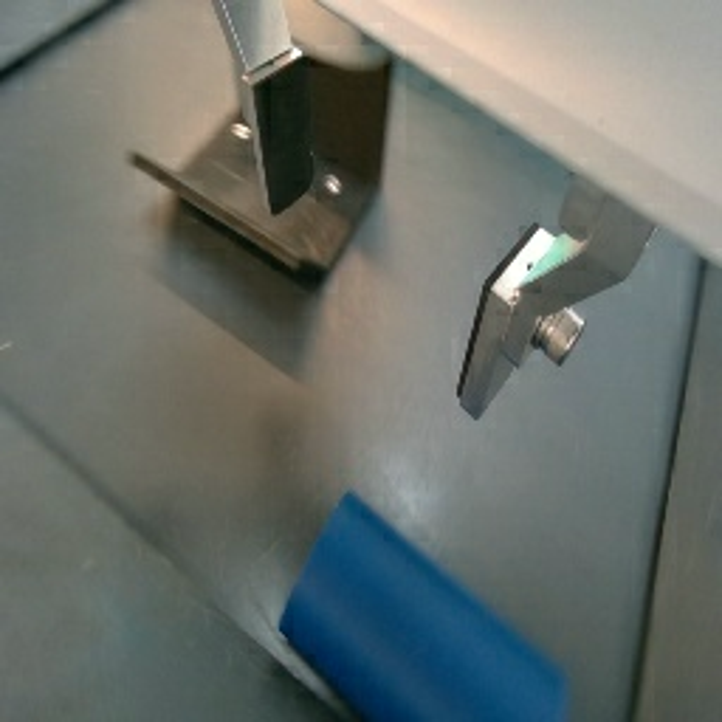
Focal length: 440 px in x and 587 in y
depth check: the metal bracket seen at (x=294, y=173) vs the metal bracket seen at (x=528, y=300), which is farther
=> the metal bracket seen at (x=294, y=173)
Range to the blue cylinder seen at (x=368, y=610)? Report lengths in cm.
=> roughly 16.3 cm
